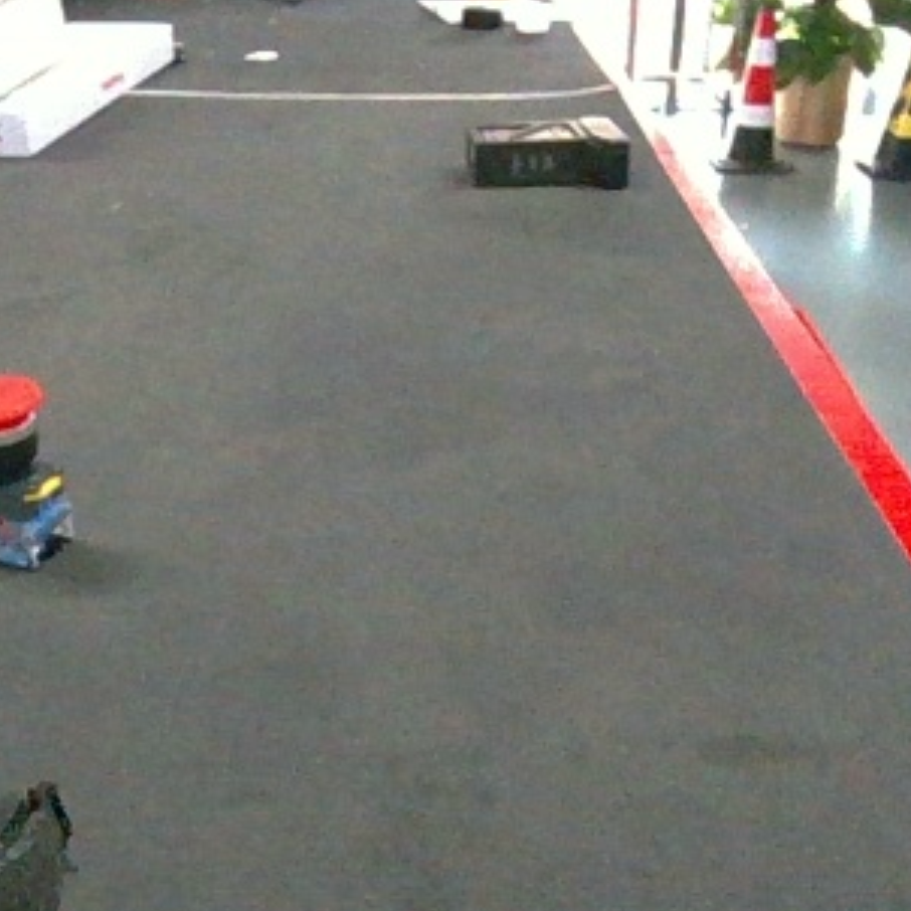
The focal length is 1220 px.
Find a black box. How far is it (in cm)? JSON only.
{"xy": [556, 152], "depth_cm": 108.5}
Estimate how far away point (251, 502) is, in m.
0.60
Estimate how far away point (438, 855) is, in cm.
39.7
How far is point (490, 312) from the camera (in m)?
0.84
